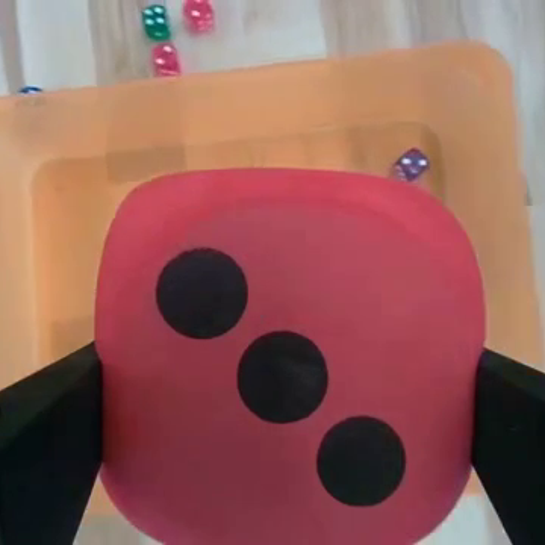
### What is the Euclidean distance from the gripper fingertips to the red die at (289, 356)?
roughly 0.019 meters

